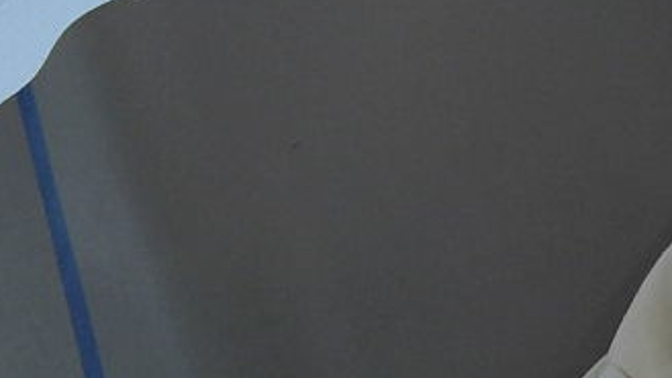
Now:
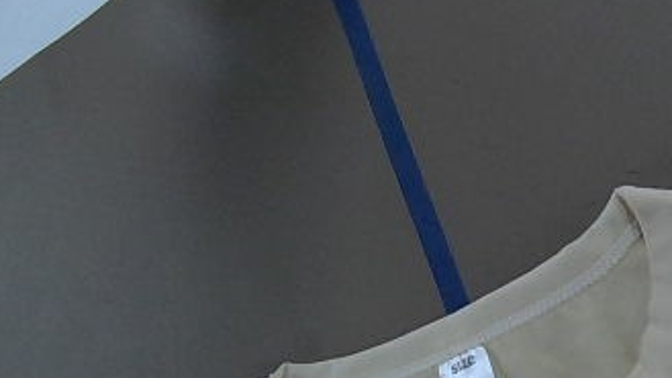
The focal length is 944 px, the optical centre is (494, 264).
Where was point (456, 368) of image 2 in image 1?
out of view
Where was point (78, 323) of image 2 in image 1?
[533, 41]
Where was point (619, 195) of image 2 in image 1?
out of view
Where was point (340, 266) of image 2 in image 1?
out of view
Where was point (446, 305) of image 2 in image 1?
out of view
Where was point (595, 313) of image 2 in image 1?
out of view
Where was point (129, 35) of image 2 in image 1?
out of view
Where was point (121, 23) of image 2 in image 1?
out of view
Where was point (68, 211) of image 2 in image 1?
out of view
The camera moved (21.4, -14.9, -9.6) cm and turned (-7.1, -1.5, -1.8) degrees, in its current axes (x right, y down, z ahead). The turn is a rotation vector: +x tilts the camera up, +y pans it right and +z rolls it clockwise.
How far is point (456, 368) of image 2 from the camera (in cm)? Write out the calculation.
In image 1: out of view, so can't triangulate
Depth by eye ~ 34.4 cm
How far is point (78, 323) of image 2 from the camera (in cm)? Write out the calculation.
In image 1: (533, 41)
Lens distortion: small
Corrected for the turn = (533, 41) rotated by (7.1, 1.5, 1.8) degrees = (569, -86)
Shift in x = 569 - 78 = 491 px
Pixels from centre = 569 - 494 = 75 px
Depth = (focal length * move right - pixels from centre * move ahead) / shift = (944 * 21.4 - 75 * (-9.6)) / 491 = (20201.6 - (-720)) / 491 = 20921.6 / 491 = 42.6 cm
